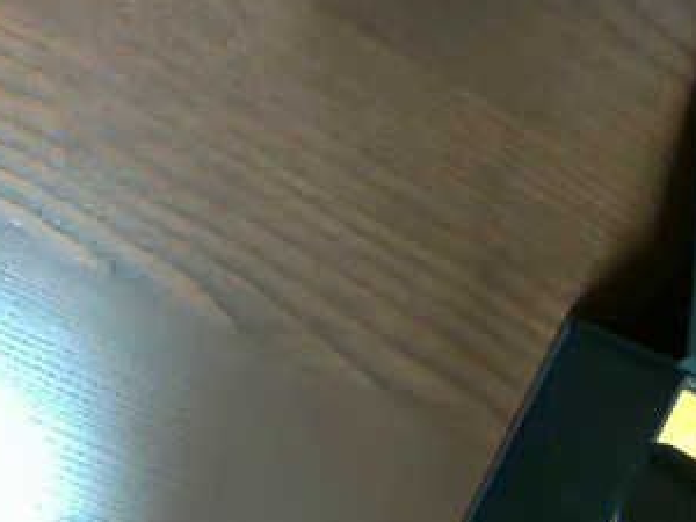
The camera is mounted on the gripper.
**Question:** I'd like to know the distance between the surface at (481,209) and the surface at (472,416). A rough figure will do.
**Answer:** 10 cm

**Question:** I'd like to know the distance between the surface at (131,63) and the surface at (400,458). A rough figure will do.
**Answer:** 22 cm

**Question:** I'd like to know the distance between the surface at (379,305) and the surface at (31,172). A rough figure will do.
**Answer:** 16 cm

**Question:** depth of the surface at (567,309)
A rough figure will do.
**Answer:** 37 cm

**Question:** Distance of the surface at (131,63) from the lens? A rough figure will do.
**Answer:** 30 cm

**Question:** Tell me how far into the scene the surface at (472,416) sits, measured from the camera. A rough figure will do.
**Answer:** 37 cm

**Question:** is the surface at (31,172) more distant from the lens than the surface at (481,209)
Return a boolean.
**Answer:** false

